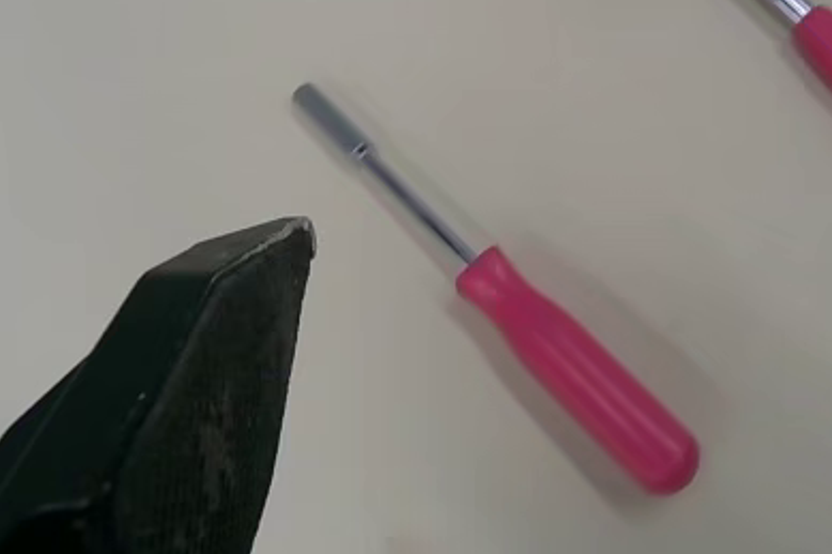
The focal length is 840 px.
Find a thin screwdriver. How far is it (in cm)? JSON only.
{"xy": [619, 411], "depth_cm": 23.1}
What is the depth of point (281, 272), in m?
0.09
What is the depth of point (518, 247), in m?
0.27
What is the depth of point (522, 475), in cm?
24.2
